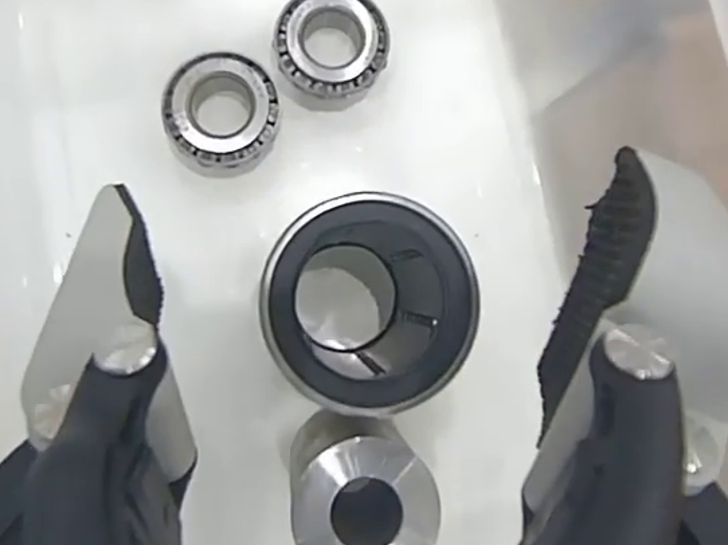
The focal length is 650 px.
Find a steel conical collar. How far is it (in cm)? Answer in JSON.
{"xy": [323, 486], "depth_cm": 15.6}
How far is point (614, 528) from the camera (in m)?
0.066
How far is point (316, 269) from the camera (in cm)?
21.3
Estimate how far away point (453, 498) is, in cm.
20.8
